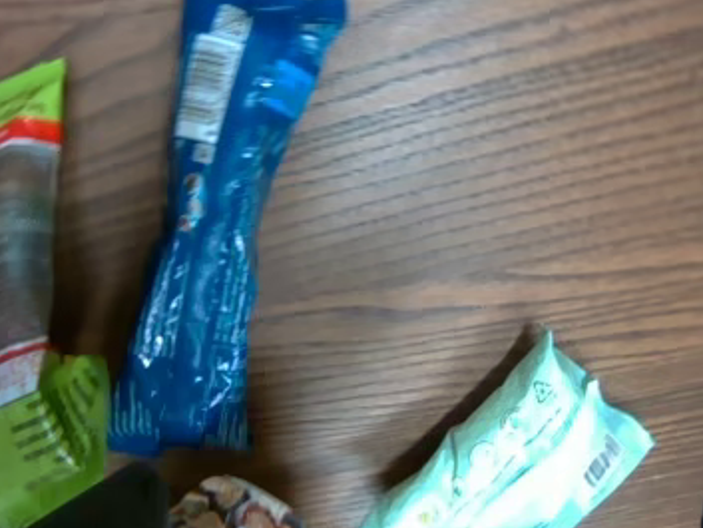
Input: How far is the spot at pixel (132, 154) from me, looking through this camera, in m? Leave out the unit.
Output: 0.268
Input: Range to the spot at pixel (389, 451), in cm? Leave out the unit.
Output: 29.6
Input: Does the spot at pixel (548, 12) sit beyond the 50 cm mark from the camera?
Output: No.
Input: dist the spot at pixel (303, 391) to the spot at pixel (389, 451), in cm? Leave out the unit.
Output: 4.9
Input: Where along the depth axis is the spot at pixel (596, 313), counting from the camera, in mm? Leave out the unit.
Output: 292
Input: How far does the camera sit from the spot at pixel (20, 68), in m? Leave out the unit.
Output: 0.260
